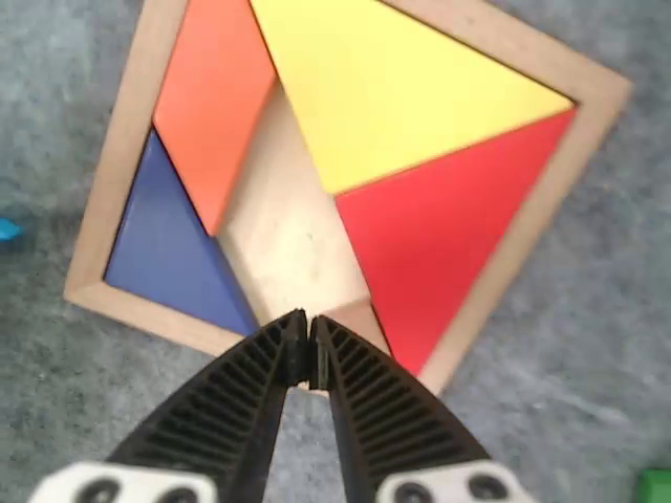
- please estimate depth for the surface at (220, 416)
(in cm)
- 9.1 cm
- Work out how far the surface at (155, 213) is from the camera's viewpoint. (in cm)
- 13.5 cm
- How far off is the surface at (402, 345) from whoever took this picture? (in cm)
- 15.1 cm
- Say the depth of the surface at (18, 206). (in cm)
- 14.4 cm
- Can you tell how far the surface at (231, 74) is from the camera? (in cm)
- 12.3 cm
- camera distance: the surface at (482, 248) less than the surface at (133, 405)?
- yes
